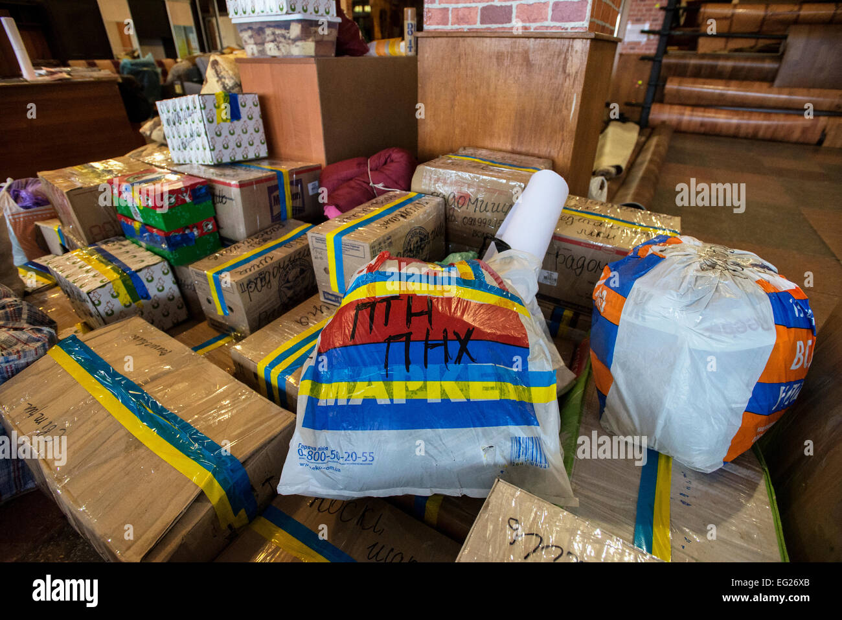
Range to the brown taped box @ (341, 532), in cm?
96.6
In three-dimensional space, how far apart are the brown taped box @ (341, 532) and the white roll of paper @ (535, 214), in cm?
83.8
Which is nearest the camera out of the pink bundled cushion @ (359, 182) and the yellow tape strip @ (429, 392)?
yellow tape strip
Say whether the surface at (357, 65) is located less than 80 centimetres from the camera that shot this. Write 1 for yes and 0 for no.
0
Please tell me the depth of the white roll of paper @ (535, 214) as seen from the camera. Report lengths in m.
1.224
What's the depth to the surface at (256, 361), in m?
1.206
